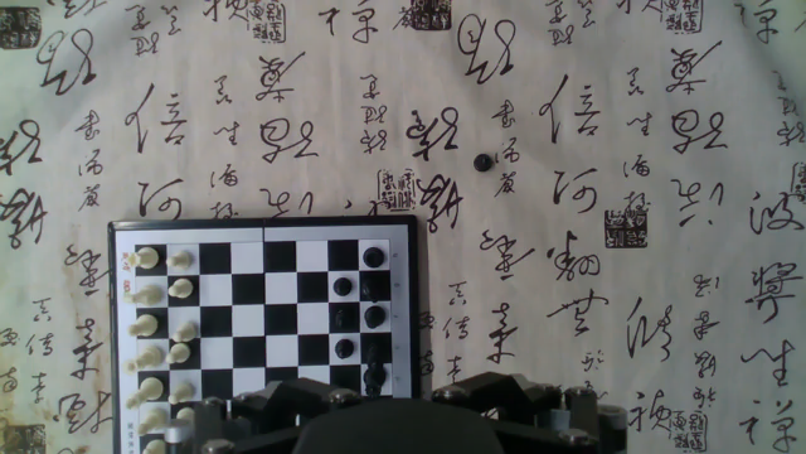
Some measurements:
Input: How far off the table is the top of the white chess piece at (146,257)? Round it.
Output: roughly 0.03 meters
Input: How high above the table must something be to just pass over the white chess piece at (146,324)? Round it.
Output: roughly 0.03 meters
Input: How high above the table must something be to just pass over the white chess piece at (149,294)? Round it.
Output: roughly 0.03 meters
